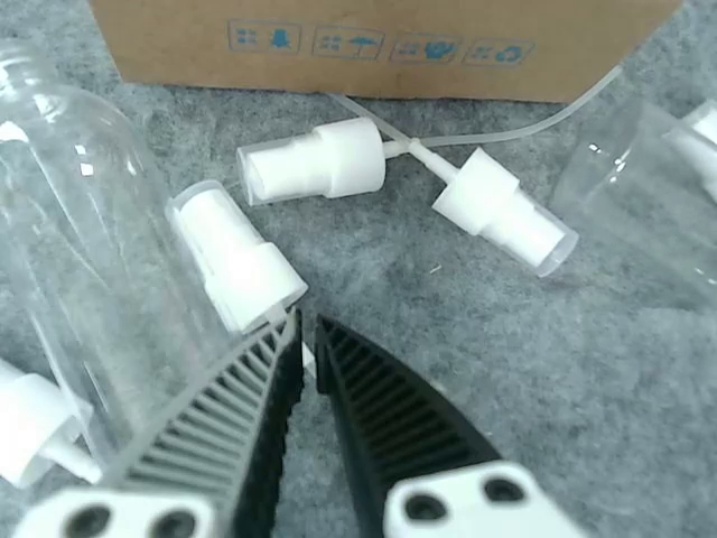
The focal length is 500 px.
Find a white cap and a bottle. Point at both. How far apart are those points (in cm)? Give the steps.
White cap: at (334, 161), depth ~ 14.8 cm
Bottle: at (128, 325), depth ~ 13.8 cm
Gap in the image plane ~ 7.3 cm
Depth gap = 14.8 - 13.8 = 1.0 cm
Straight-line distance = sqrt(gap in the image plane**2 + depth gap**2) = sqrt(7.3**2 + 1.0**2) = 7.4 cm
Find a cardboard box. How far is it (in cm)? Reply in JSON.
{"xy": [431, 64], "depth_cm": 15.7}
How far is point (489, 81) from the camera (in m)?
0.163
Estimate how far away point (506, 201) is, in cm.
15.4
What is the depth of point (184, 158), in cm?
14.7
